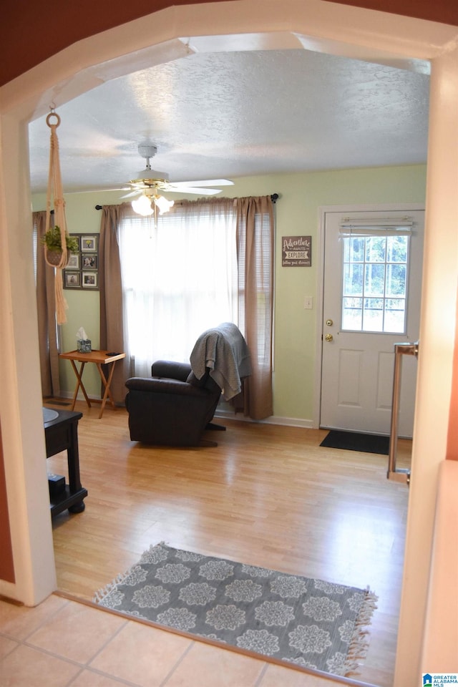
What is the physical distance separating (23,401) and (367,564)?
1950 mm

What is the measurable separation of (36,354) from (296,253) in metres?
3.19

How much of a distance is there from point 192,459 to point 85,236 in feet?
9.67

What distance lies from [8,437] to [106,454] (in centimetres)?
233

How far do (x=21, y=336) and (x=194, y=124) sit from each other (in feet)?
5.83

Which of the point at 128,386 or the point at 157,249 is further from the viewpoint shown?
the point at 157,249

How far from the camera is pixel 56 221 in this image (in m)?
1.89

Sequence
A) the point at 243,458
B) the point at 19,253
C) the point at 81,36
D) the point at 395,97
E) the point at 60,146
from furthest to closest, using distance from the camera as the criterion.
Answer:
the point at 243,458 > the point at 60,146 > the point at 395,97 > the point at 19,253 > the point at 81,36

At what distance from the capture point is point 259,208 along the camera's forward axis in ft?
15.9

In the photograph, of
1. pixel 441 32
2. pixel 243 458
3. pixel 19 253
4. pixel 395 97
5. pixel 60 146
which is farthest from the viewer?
pixel 243 458

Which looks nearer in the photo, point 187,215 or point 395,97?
point 395,97

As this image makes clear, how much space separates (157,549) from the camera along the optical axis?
287cm

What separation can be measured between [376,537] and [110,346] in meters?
3.61

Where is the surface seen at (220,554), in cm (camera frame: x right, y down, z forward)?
(-5, 116, 283)

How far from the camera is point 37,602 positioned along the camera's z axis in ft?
7.05

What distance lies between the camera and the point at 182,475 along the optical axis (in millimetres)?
3893

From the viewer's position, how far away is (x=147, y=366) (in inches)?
219

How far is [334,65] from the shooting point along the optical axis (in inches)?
85.3

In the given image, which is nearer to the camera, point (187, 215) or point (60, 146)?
point (60, 146)

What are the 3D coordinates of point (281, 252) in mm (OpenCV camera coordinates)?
(499, -859, 4875)

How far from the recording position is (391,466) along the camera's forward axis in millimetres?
1567

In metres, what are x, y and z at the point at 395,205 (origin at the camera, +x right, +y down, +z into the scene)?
(1.44, -1.20, 4.44)

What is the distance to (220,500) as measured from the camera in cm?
347
